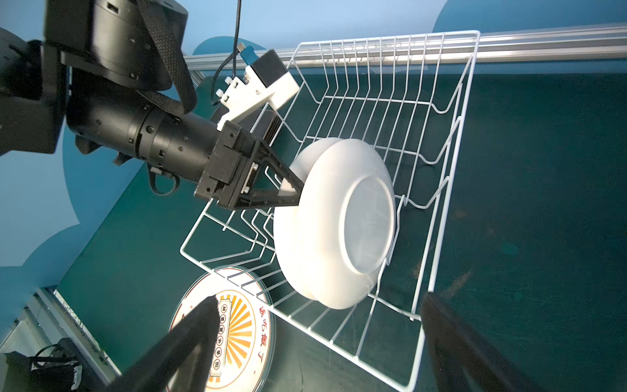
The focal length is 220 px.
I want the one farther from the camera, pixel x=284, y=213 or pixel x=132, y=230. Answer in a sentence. Pixel x=132, y=230 is further.
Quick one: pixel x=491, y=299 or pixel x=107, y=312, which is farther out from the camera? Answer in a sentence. It's pixel x=107, y=312.
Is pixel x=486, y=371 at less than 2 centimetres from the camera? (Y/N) N
